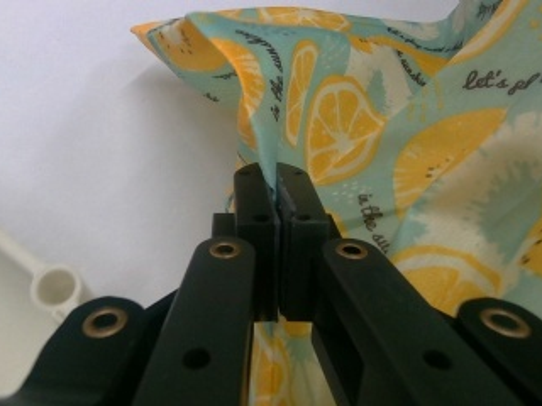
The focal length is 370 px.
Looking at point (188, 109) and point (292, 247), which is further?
point (188, 109)

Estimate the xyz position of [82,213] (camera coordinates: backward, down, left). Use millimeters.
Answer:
(-173, 5, 93)

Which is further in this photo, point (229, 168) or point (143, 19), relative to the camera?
point (143, 19)

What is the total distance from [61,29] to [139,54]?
0.053 metres

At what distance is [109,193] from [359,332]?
157mm

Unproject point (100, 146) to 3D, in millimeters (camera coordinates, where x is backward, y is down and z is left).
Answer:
(-193, -31, 93)

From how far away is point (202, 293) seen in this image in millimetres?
64

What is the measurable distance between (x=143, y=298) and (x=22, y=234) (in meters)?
0.065

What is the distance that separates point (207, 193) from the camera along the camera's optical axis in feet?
0.640

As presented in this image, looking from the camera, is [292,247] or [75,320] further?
[292,247]

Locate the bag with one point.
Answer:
(434, 153)

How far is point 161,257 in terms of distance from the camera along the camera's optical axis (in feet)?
0.566

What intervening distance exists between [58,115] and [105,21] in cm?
8.4

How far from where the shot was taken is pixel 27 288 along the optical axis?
14.9 cm

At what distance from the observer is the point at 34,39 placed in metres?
0.217

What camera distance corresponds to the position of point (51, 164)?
0.595 ft

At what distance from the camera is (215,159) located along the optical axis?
206 millimetres

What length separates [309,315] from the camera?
0.090 metres
